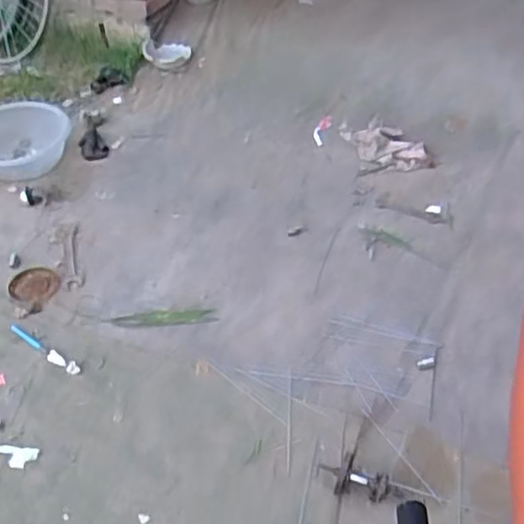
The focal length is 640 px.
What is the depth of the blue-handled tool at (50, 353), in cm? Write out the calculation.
Edge pixels: (10, 328), (80, 373)
Actual span across the line of sight ≈ 20.2 cm
Span in the image = √((80 − 10)² + (373 − 328)²) = 83 px
Depth = focal length × actual span ÷ span in the image = 640 × 20.2 ÷ 83 = 155.8 cm
